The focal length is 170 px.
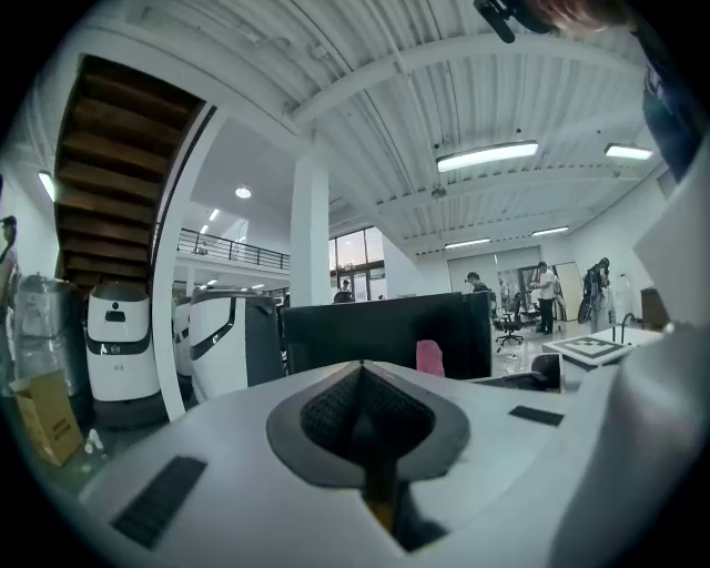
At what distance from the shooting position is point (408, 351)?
0.24m

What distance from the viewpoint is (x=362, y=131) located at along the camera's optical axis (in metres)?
1.43

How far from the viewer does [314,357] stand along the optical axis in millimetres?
309

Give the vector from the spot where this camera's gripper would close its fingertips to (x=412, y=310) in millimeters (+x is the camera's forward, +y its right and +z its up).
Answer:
(139, 74, 7)

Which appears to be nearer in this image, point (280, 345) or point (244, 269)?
point (280, 345)

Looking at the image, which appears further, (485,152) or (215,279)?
(215,279)

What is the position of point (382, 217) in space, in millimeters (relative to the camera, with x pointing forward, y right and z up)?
(3006, 431, 1157)

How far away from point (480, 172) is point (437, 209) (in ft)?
3.82

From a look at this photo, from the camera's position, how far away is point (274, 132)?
108.6 centimetres

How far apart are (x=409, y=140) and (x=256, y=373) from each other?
2734 mm

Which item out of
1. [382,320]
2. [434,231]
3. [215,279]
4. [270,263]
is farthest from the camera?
[270,263]

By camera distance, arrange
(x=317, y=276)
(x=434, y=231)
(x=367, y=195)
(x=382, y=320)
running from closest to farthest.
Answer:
1. (x=382, y=320)
2. (x=317, y=276)
3. (x=367, y=195)
4. (x=434, y=231)

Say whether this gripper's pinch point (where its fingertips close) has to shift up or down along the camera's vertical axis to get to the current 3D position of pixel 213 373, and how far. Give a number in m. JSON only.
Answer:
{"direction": "down", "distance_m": 0.586}

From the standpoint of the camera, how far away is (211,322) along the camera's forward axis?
36.43 inches

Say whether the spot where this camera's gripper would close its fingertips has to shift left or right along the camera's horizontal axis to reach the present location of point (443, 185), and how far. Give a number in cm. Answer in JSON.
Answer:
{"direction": "right", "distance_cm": 133.9}

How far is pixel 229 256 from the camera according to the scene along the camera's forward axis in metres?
5.50

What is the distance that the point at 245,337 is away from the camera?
3.563 ft

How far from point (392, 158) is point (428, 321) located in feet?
7.45

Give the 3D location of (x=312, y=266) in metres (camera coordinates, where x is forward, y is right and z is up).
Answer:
(1.187, -0.340, 0.094)

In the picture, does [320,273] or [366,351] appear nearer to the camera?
[366,351]

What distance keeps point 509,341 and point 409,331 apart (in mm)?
4808

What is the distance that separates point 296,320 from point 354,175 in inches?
89.05

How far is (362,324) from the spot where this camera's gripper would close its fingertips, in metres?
0.17

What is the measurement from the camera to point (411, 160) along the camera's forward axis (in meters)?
1.84

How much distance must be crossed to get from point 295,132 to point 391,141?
1.05 m

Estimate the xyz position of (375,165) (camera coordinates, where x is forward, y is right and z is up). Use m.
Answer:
(1.960, 0.217, 1.509)

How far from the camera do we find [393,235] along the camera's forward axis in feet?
12.24
